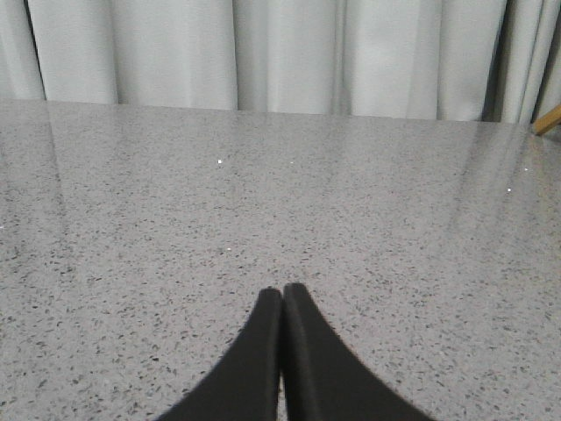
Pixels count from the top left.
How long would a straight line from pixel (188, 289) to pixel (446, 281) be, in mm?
156 mm
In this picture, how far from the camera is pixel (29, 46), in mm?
603 mm
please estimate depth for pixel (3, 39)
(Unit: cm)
60.5 cm
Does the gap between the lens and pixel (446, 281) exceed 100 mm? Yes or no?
yes
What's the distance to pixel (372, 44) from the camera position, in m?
0.575 m
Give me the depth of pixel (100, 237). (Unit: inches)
11.2 in
